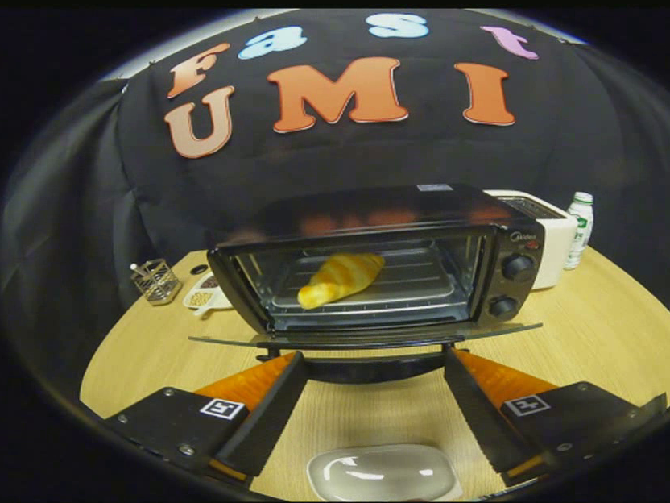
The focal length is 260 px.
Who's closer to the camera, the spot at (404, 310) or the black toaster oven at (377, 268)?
the spot at (404, 310)
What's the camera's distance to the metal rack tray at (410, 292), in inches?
13.8 in
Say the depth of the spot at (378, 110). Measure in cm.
60.4 cm
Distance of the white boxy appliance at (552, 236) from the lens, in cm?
30.8 cm
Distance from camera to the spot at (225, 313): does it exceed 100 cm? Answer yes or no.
no
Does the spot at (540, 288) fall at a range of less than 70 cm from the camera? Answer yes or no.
yes
